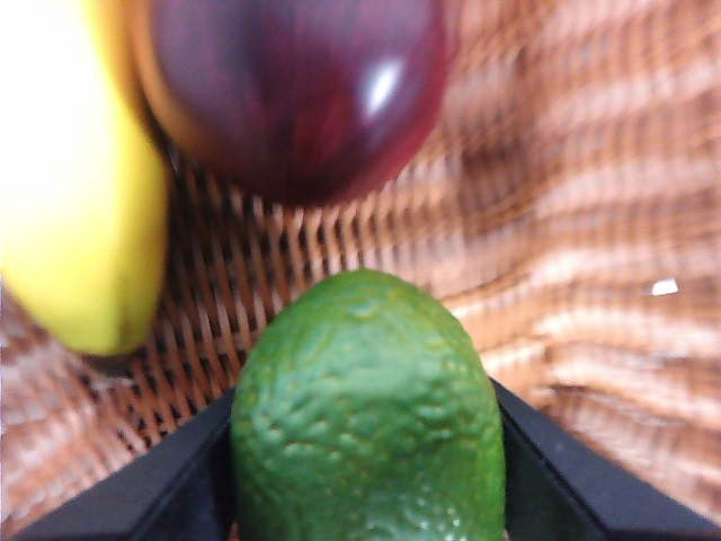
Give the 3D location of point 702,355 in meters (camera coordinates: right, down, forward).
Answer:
(0.083, 0.021, 0.128)

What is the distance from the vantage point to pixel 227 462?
99 millimetres

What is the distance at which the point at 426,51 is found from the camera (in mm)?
99

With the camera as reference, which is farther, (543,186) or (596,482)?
(543,186)

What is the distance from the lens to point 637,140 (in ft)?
0.41

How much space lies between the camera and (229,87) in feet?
0.30

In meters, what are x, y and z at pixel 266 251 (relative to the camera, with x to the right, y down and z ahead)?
(-0.032, -0.006, 0.157)

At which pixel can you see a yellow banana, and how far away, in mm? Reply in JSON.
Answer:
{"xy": [74, 192], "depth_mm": 110}

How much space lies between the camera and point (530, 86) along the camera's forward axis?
147 mm

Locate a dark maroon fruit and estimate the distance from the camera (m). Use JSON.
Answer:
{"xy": [295, 90], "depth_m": 0.092}

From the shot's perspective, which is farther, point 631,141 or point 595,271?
point 595,271

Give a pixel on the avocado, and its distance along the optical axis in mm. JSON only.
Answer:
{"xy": [370, 417], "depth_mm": 80}

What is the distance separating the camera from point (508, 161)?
0.16 metres

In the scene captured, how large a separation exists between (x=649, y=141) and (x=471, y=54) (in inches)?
2.24

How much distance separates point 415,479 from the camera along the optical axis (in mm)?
79

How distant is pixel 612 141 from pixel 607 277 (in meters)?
0.04

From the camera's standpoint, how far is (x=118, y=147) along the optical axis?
0.11 metres

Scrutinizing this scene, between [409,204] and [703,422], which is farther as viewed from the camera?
[409,204]

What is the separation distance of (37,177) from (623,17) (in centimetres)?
13.6

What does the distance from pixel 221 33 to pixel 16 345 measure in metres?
0.10
